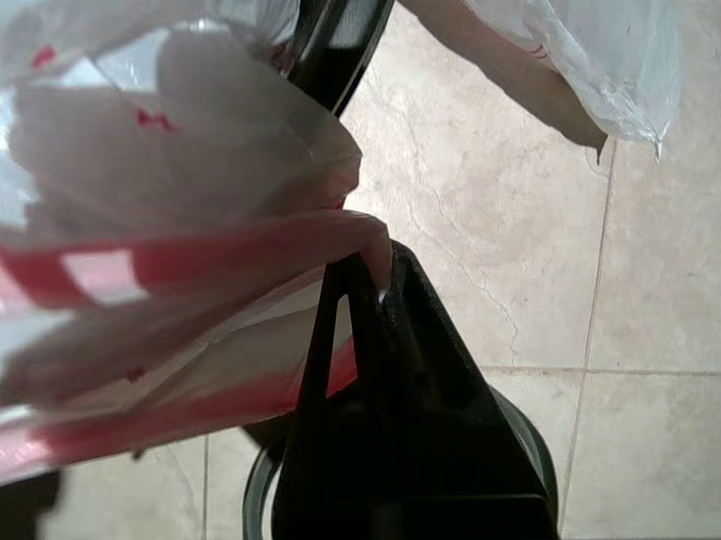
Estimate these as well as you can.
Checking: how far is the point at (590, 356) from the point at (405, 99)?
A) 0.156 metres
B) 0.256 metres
B) 0.256 metres
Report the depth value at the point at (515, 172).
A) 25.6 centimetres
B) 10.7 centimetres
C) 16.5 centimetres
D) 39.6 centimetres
D) 39.6 centimetres
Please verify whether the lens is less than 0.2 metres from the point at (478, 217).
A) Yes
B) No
B) No
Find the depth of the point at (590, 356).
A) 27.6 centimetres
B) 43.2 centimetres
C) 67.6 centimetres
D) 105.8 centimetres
B) 43.2 centimetres
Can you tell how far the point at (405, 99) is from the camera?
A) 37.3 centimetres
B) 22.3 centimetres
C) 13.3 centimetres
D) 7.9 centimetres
A) 37.3 centimetres
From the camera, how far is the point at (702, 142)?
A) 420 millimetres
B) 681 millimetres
A) 420 millimetres
